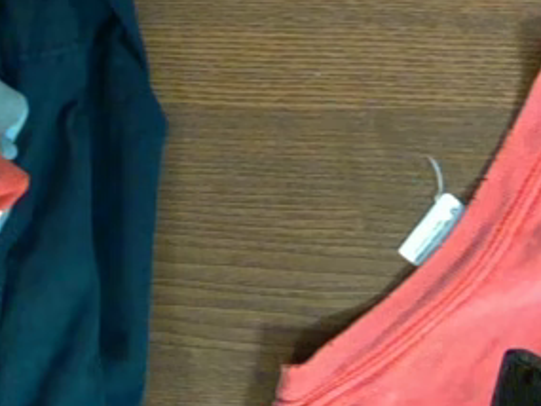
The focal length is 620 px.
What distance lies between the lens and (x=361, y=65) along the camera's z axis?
0.275 metres

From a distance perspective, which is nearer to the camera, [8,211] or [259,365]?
[8,211]

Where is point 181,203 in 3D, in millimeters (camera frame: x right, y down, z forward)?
(-40, 0, 270)

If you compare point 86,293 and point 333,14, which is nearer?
point 86,293

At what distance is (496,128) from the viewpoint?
0.276m

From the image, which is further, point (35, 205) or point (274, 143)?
point (274, 143)

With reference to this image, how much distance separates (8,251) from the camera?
0.227 meters

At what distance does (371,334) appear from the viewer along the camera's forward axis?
0.266m

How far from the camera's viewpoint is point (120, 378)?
245 millimetres

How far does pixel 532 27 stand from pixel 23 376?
256 millimetres

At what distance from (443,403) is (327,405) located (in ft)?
0.157

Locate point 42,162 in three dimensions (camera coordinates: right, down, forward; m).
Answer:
(-0.089, -0.016, 0.233)

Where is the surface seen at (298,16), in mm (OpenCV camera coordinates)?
(12, -84, 275)

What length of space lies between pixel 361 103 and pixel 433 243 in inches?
2.65

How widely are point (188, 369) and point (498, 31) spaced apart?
199 mm

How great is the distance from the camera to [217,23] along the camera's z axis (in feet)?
0.896

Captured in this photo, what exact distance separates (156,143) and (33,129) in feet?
0.169

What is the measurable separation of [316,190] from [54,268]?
114 millimetres

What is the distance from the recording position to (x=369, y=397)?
0.267 meters

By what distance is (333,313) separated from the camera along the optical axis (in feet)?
0.887

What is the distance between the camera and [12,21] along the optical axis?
8.69 inches
